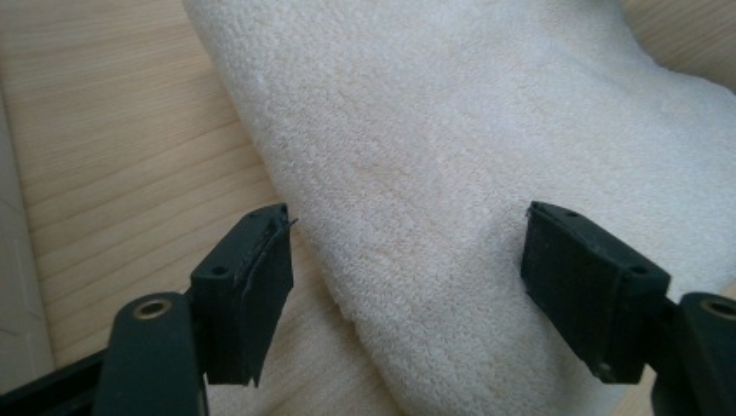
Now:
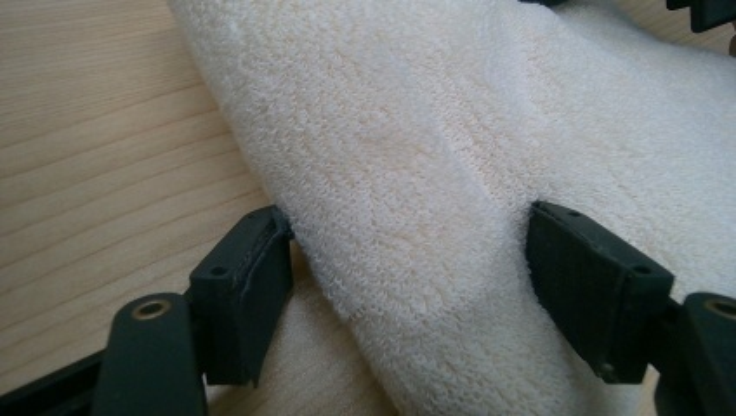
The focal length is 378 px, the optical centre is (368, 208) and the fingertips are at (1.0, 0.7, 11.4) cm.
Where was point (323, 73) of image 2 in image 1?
[329, 113]
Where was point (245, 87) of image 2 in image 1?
[270, 127]
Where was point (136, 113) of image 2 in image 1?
[187, 149]
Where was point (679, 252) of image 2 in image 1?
[660, 255]
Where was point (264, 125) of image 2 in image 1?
[285, 159]
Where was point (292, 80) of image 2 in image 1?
[305, 120]
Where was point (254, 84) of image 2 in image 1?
[276, 124]
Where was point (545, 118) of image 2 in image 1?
[528, 139]
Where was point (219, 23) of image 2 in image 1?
[250, 77]
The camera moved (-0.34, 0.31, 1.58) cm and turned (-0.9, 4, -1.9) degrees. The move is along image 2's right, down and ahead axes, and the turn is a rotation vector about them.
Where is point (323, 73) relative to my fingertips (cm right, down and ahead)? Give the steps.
Match in image 1: (329, 113)
Lens distortion: small
Without the rotation = (329, 113) rotated by (0.9, -4, 1.9) degrees = (305, 104)
Shift in y = 104 − 73 = 31 px
Pixels from centre = 104 − 208 = -104 px
Depth = (focal length × move down − pixels from centre × move ahead) ÷ shift = (378 × 0.31 − (-104) × 1.58) ÷ 31 = (117.18 − (-164.32)) ÷ 31 = 281.5 ÷ 31 = 9.1 cm
Right of the camera = (x − centre x) × depth ÷ focal length = (323 − 368) × 9.1 ÷ 378 = -1.1 cm
Down from the camera = (y − centre y) × depth ÷ focal length = (73 − 208) × 9.1 ÷ 378 = -3.2 cm
Offset = (right, down, depth) − fingertips = (-1.1, -3.2, 9.1) − (1.0, 0.7, 11.4) = (-2.1, -3.9, -2.3) cm
If I closed now, would that point be between the fingertips? no
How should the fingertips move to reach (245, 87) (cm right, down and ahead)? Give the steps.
Match in image 1: (270, 127)
Lens distortion: small
Without the rotation = (270, 127) rotated by (0.9, -4, 1.9) degrees = (244, 115)
Shift in y = 115 − 87 = 28 px
Pixels from centre = 115 − 208 = -93 px
Depth = (focal length × move down − pixels from centre × move ahead) ÷ shift = (378 × 0.31 − (-93) × 1.58) ÷ 28 = (117.18 − (-146.94)) ÷ 28 = 264.12 ÷ 28 = 9.4 cm
Right of the camera = (x − centre x) × depth ÷ focal length = (245 − 368) × 9.4 ÷ 378 = -3.1 cm
Down from the camera = (y − centre y) × depth ÷ focal length = (87 − 208) × 9.4 ÷ 378 = -3.0 cm
Offset = (right, down, depth) − fingertips = (-3.1, -3.0, 9.4) − (1.0, 0.7, 11.4) = (-4.1, -3.7, -2.0) cm
If I closed now, would that point be between the fingertips? no
